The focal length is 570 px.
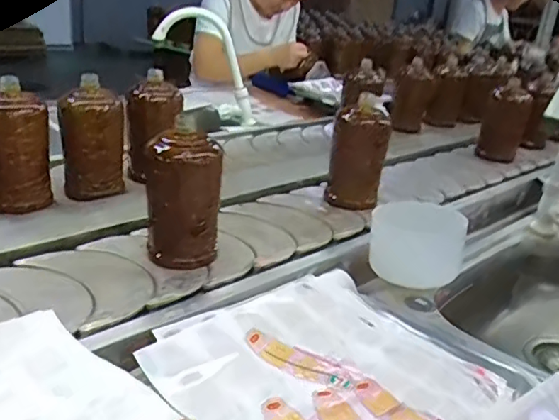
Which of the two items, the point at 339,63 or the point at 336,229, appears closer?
the point at 336,229

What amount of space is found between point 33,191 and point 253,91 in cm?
117.5

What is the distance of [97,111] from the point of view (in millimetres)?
824

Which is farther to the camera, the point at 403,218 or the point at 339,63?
the point at 339,63

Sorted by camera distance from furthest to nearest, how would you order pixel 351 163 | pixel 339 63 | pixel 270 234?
1. pixel 339 63
2. pixel 351 163
3. pixel 270 234

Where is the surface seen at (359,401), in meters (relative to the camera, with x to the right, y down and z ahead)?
(0.074, 0.178, 0.525)

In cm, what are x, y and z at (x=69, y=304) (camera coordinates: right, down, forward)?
(-22.5, 10.1, 60.5)

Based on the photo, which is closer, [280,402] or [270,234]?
[280,402]

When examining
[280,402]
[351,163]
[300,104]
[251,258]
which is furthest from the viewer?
[300,104]

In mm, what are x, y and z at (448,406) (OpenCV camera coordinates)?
(161, 187, 539)

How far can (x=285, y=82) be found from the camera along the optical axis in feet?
5.947

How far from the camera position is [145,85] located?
3.095 feet

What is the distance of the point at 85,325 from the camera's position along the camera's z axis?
56.5 centimetres

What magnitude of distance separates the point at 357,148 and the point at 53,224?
47.8cm

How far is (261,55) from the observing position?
6.105 ft

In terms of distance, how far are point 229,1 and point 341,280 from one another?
53.01 inches

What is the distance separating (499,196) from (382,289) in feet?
1.713

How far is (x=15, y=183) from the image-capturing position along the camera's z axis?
78.9cm

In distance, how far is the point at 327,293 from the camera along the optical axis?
695 mm

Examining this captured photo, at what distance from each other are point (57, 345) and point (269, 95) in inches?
58.06

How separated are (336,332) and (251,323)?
0.327 ft

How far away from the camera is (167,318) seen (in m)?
0.580

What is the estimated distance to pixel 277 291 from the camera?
67.6cm
